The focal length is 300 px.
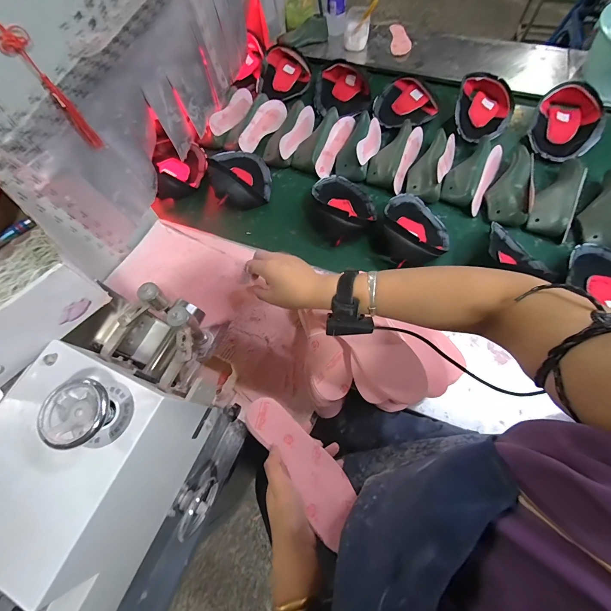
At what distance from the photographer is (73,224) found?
23.34 inches

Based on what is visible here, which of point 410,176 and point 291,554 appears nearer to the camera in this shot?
point 291,554

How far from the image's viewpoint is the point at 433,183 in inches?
30.74

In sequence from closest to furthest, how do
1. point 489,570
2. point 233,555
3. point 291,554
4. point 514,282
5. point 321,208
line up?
point 489,570 → point 514,282 → point 291,554 → point 321,208 → point 233,555

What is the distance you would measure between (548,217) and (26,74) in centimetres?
105.0

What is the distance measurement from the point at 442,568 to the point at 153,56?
0.930 metres

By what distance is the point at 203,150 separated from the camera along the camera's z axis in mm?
913

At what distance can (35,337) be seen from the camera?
0.359 m

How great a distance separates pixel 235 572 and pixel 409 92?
168.7 centimetres

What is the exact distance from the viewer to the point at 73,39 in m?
0.492

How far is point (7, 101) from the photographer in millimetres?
439

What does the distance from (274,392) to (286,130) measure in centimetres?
73.0

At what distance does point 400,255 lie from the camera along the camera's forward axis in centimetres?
69.7

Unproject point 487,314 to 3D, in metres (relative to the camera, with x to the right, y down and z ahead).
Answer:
(0.200, 0.010, 0.330)

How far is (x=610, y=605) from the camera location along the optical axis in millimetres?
141

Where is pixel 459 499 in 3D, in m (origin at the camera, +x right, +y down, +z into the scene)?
(0.113, 0.143, 0.221)

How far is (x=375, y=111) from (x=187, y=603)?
172.4 centimetres

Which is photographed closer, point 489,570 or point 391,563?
point 489,570

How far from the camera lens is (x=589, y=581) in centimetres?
15.0

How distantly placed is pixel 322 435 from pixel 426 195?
65.6 centimetres

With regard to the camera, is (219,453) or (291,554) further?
(219,453)

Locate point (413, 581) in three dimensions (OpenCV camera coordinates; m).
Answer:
(0.072, 0.183, 0.199)

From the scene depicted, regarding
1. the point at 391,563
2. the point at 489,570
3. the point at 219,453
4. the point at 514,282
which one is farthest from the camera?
the point at 219,453
